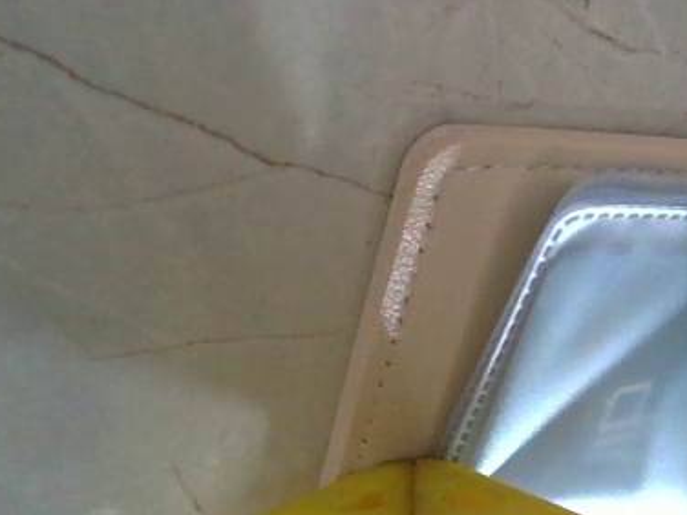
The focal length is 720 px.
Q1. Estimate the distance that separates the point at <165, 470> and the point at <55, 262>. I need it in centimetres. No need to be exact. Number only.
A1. 3

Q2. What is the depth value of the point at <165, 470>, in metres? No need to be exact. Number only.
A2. 0.08

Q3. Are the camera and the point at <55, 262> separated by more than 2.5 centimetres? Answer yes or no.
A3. Yes.

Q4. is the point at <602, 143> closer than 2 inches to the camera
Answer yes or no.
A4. No.

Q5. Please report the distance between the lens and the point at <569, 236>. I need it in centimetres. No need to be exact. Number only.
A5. 8

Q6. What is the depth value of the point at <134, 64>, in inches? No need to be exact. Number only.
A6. 2

